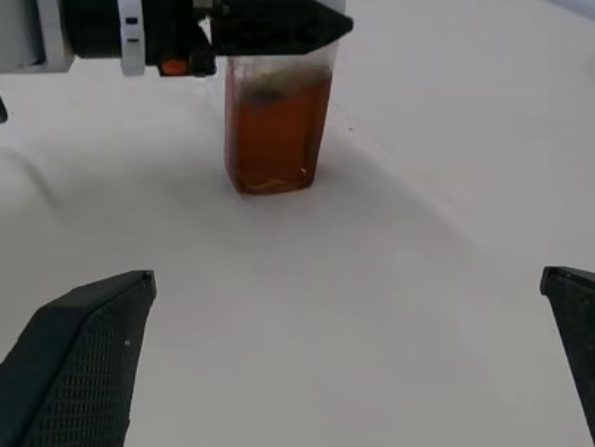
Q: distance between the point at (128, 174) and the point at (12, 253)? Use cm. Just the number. 9.1
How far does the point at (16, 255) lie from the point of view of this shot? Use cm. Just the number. 30.5
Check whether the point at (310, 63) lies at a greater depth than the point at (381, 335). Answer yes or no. Yes
